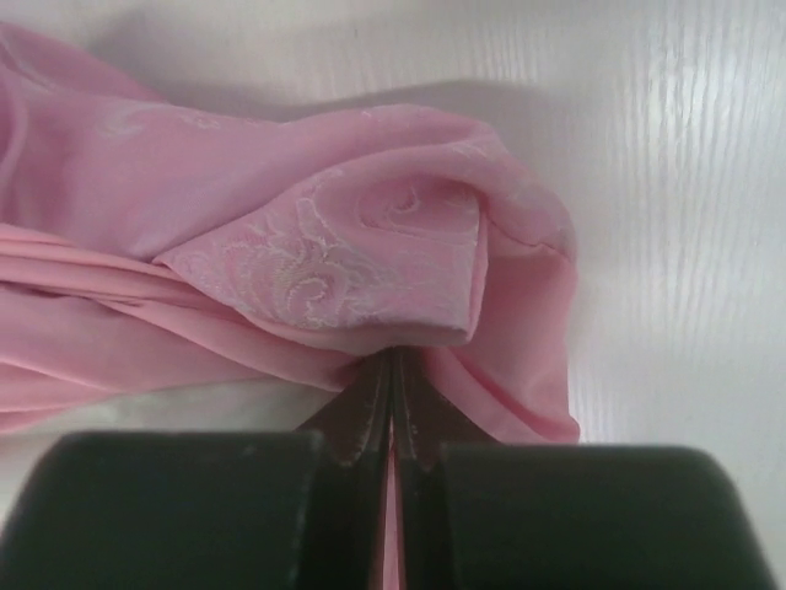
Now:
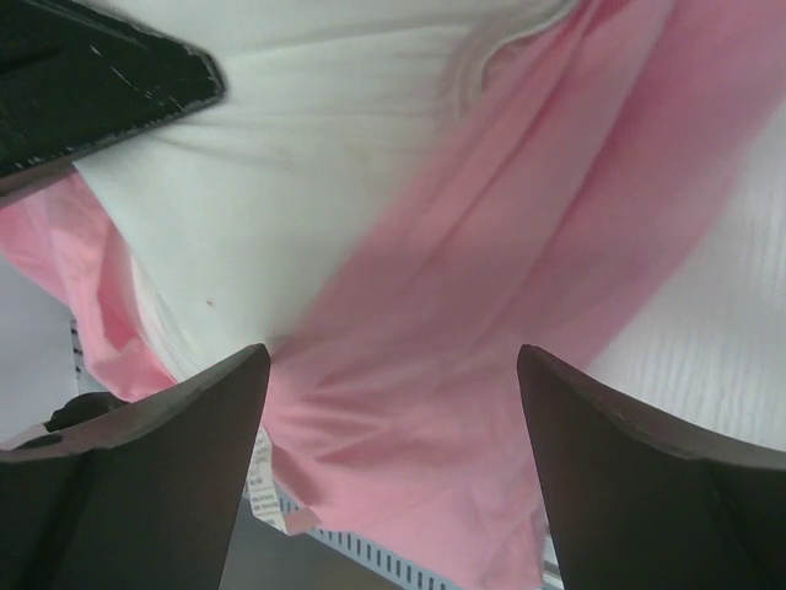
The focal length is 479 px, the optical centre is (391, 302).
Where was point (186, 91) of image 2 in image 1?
moved
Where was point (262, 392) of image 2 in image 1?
on the gripper
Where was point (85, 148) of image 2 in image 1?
moved
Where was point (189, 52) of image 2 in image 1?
moved
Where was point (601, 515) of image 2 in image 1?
on the gripper
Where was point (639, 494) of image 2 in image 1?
on the gripper
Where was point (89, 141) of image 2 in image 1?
moved
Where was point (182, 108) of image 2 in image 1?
moved
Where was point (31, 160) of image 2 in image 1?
moved
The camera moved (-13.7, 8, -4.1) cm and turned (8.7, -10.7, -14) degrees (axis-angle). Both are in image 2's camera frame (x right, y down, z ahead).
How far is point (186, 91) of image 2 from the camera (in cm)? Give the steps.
In image 1: it moved, so can't triangulate
Depth ≈ 13.2 cm
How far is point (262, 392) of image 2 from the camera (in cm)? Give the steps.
In image 1: it moves with the camera, so can't triangulate
Depth ≈ 14.3 cm
